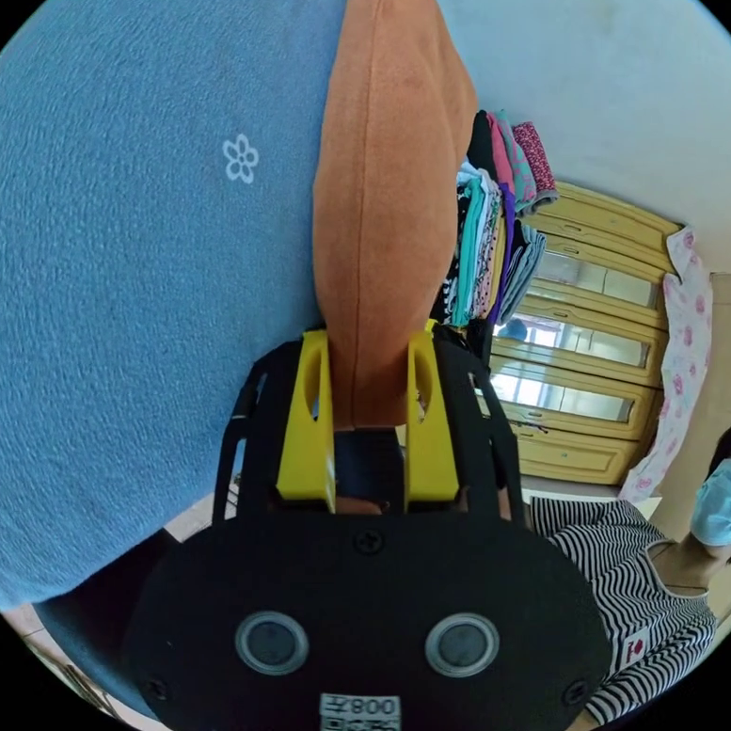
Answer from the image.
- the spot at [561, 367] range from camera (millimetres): 1613
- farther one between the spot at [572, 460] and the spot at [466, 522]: spot at [572, 460]
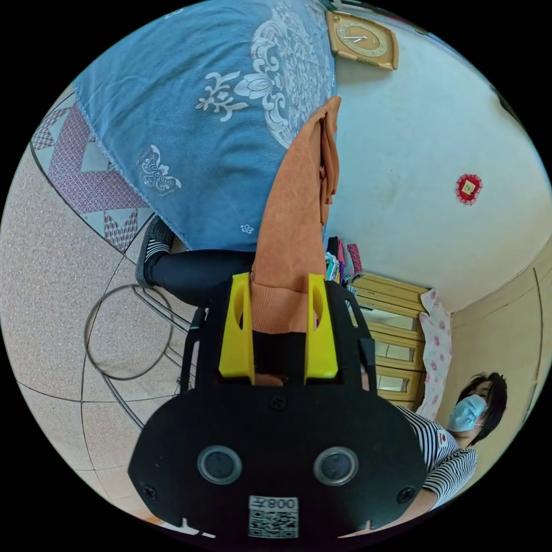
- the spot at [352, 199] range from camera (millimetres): 1370
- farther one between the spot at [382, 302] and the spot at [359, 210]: spot at [382, 302]
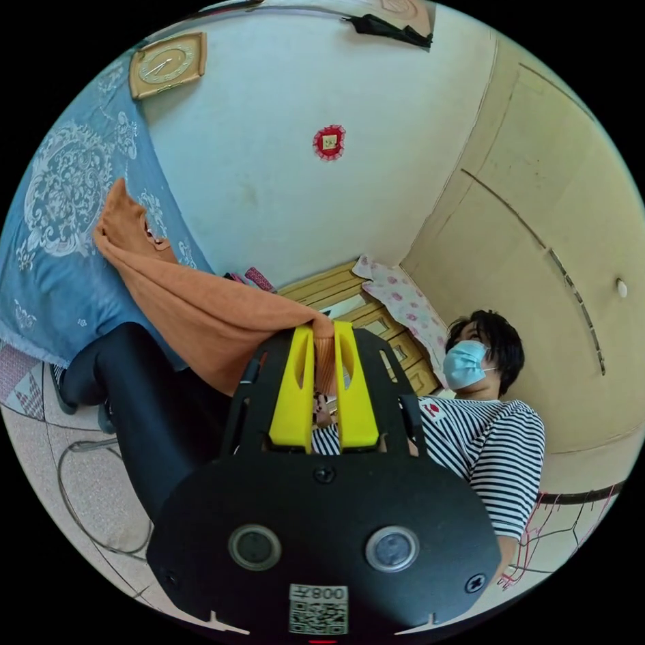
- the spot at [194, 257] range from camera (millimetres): 1224
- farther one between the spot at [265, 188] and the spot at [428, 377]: spot at [428, 377]
